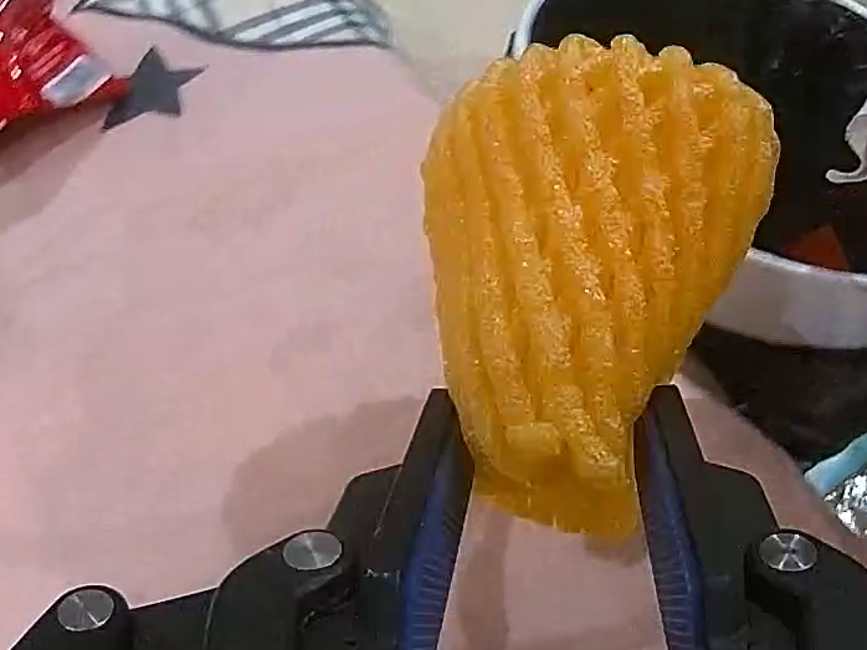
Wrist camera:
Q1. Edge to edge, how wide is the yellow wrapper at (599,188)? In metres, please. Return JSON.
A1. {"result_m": 0.045}

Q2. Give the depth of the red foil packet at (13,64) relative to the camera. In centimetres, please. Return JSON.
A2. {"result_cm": 20.8}

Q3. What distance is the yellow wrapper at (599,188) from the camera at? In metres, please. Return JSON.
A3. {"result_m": 0.110}

